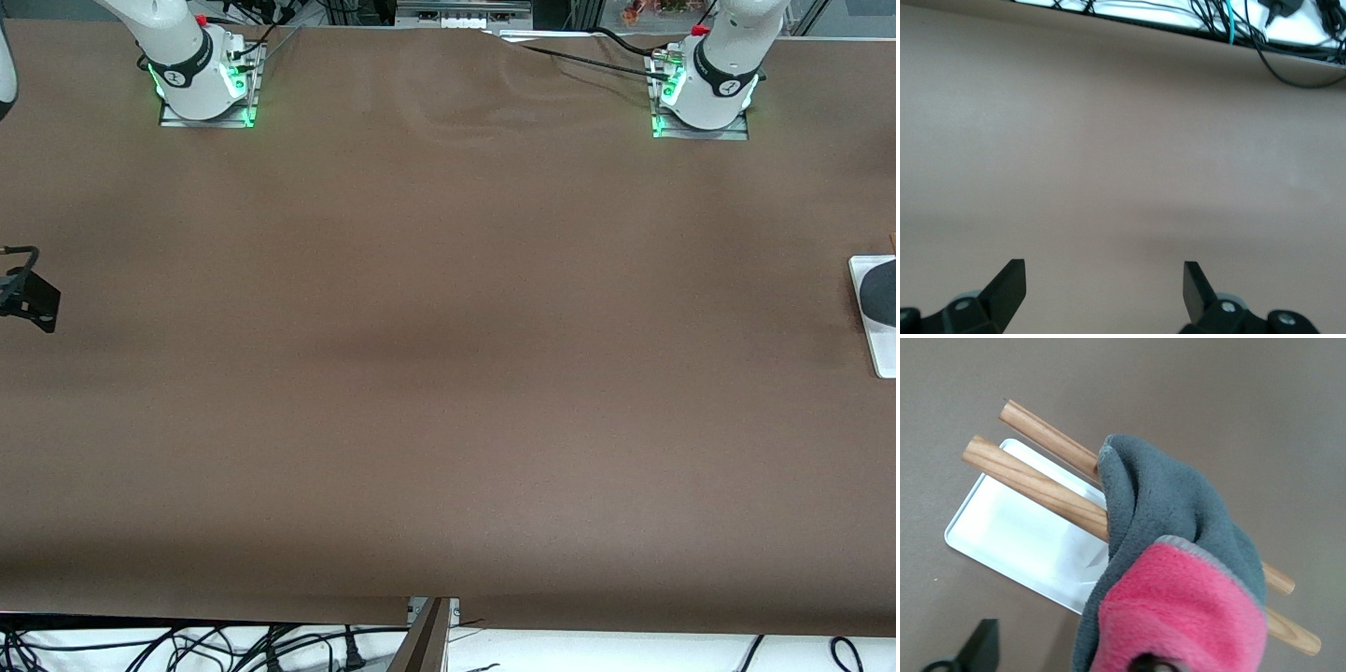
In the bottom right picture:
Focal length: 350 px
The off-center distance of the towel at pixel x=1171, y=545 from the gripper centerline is two inches right.
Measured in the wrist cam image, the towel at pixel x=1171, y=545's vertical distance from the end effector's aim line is two inches up.
